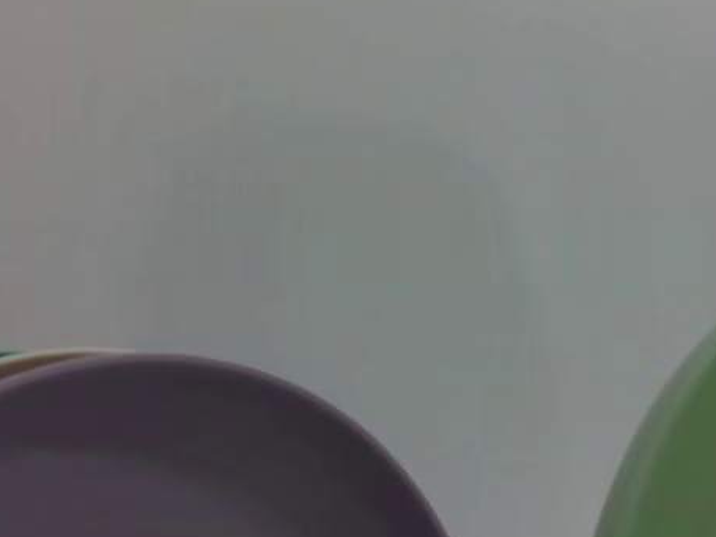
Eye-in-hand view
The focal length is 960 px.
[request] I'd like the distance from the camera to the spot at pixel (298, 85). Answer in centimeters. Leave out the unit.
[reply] 42.2
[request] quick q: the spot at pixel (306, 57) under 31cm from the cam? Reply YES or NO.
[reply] NO
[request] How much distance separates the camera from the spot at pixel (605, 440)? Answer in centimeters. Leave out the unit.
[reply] 42.9
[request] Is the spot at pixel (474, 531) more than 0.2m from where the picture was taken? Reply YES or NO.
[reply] YES
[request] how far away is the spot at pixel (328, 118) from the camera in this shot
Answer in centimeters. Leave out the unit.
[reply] 42.3
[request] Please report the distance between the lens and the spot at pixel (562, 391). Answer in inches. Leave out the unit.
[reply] 16.8
